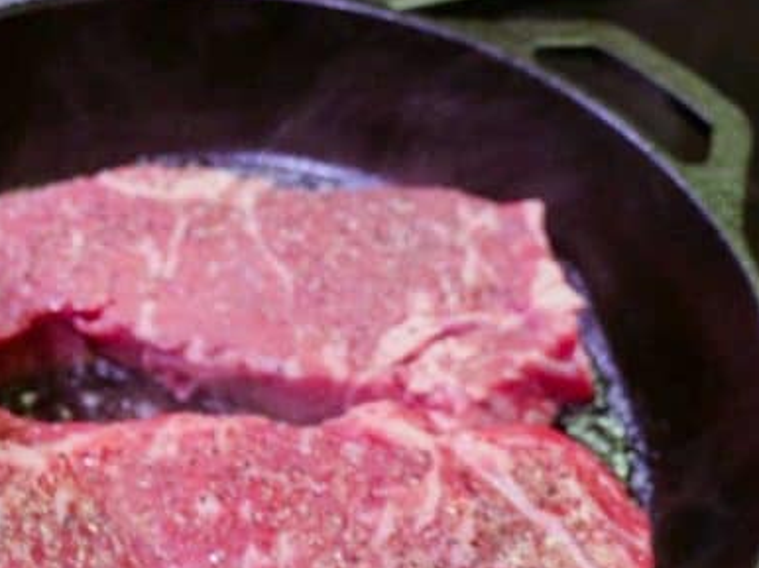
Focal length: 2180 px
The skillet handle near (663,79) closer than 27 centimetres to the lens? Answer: no
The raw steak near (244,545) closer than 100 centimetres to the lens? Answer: yes
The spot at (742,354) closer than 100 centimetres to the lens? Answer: yes
